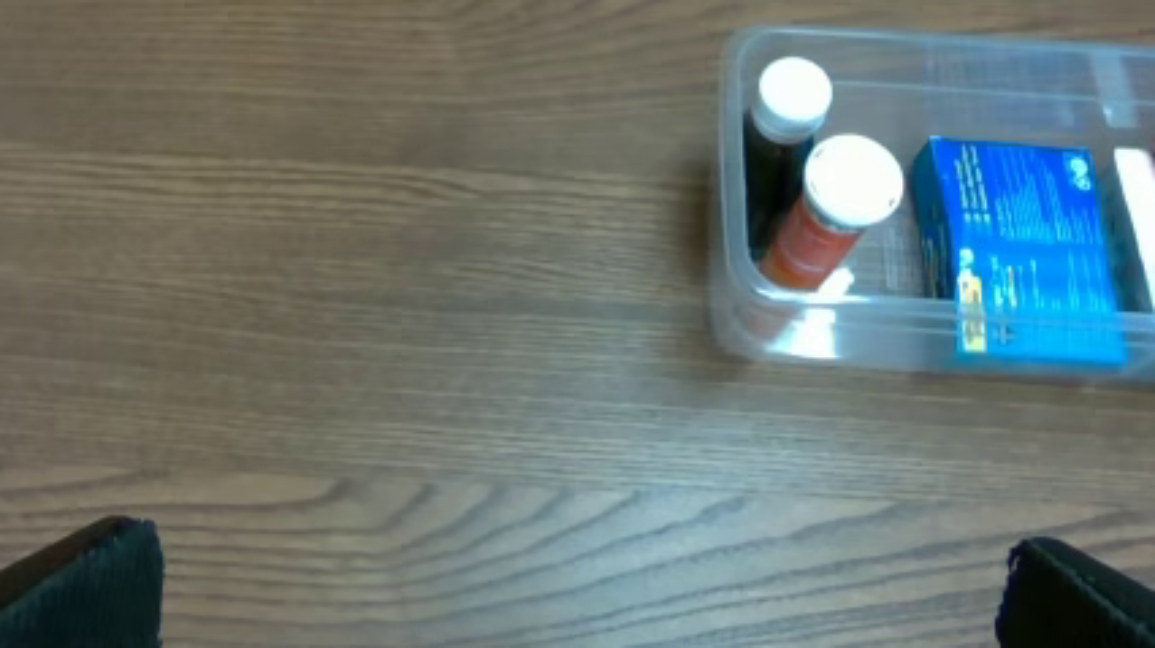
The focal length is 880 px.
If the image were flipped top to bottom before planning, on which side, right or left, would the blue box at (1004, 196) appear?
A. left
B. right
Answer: B
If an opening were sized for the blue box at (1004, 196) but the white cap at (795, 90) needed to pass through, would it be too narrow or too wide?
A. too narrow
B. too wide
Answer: B
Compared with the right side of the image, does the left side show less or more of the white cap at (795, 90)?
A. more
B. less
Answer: B
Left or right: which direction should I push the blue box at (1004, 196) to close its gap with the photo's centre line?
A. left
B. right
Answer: A
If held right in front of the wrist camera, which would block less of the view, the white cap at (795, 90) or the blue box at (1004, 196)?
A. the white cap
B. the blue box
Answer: A
